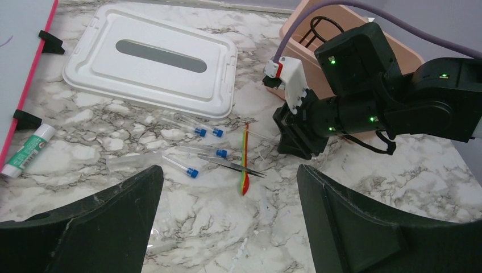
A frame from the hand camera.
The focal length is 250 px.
On which side of the glue stick at x=29, y=151, left or right as the camera sees it, should a brace go so it doesn't tip when the gripper pushes it sideways?
left
Would 'it's to the left of the white lid at x=144, y=60' be a correct hint for locating the glue stick at x=29, y=151 in this photo?
yes
To grab the white lid at x=144, y=60, should the gripper head left or right in the camera's view?
left
Taking the top-left corner as the origin, which would have the maximum y pixel coordinate, the metal tweezers at x=216, y=160 or the white lid at x=144, y=60?
the metal tweezers
Reading the picture upward from its lower edge, which comes last, the white lid at x=144, y=60 or the glue stick at x=29, y=151?
the white lid
